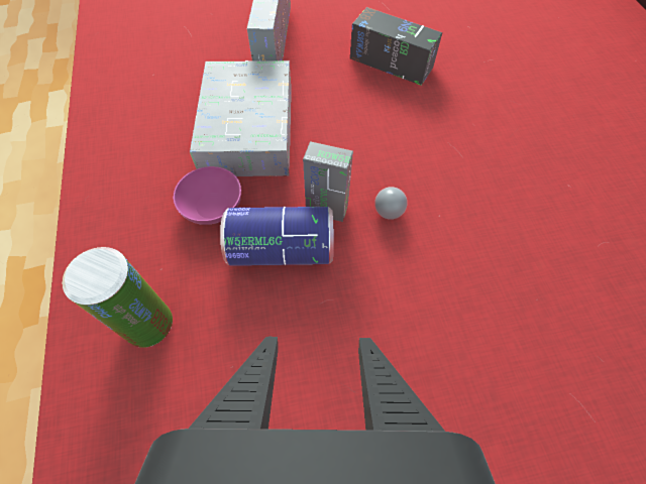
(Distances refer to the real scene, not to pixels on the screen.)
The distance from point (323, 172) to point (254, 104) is 18 cm.
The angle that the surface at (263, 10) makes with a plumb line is 90°.
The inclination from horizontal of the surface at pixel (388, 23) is 0°.
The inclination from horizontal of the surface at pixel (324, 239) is 38°.
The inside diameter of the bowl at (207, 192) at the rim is 8 cm.
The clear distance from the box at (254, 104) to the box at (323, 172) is 5 cm.
